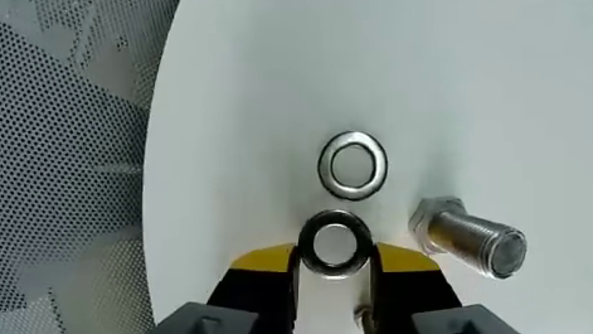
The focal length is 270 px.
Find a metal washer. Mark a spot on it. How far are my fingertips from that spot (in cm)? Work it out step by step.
Where the fingertips would meet: at (345, 239), depth ≈ 12.8 cm
Metal washer: at (351, 138), depth ≈ 14.1 cm
Ahead = object depth − fingertip depth = 14.1 − 12.8 = 1.3 cm
Right of the fingertips ≈ 0.4 cm
Down from the fingertips ≈ -5.1 cm
Total distance = √(ahead² + right² + down²) = √(1.3² + 0.4² + (-5.1)²) = 5.3 cm
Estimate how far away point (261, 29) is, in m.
0.154
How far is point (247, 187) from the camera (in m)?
0.140
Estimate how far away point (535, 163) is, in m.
0.137
